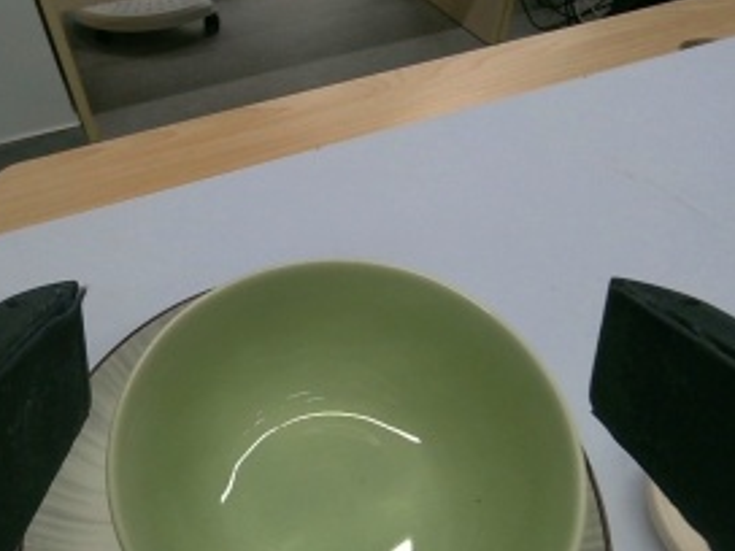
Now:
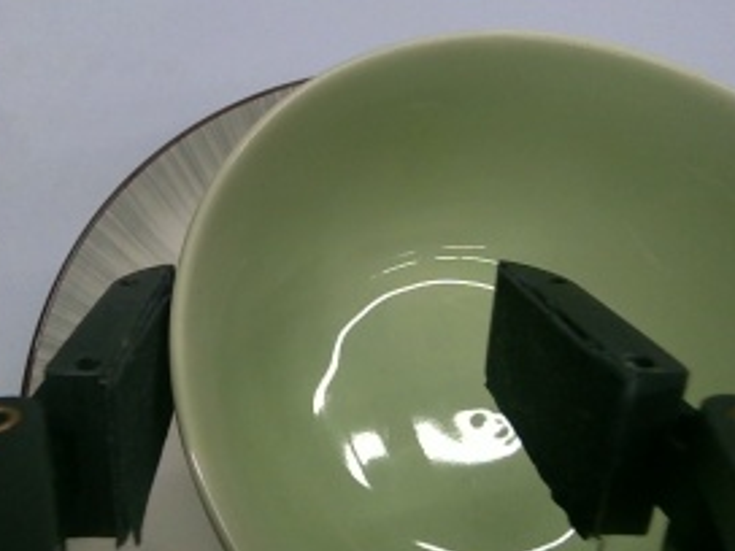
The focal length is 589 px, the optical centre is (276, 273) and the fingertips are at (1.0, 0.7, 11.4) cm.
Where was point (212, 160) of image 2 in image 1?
[137, 354]
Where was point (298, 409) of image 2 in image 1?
[208, 514]
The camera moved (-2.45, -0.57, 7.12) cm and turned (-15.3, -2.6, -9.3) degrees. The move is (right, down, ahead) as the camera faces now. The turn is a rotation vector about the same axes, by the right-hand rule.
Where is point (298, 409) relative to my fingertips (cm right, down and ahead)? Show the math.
Match in image 1: (208, 514)
Lens distortion: small
Corrected for the turn = (208, 514) rotated by (15.3, 2.6, 9.3) degrees = (215, 334)
Shift in x = 215 - 298 = -83 px
Pixels from centre = 215 - 276 = -61 px
Depth = (focal length · move right - pixels from centre · move ahead) / shift = (589 · (-2.45) - (-61) · 7.12) / (-83) = (-1443.05 - (-434.32)) / (-83) = -1008.73 / (-83) = 12.2 cm
Right of the camera = (x - centre x) · depth / focal length = (298 - 276) · 12.2 / 589 = 0.5 cm
Down from the camera = (y - centre y) · depth / focal length = (409 - 273) · 12.2 / 589 = 2.8 cm
From the fingertips = (right, down, depth) - fingertips = (0.5, 2.8, 12.2) - (1.0, 0.7, 11.4) = (-0.5, 2.1, 0.8) cm
Between the fingers? no
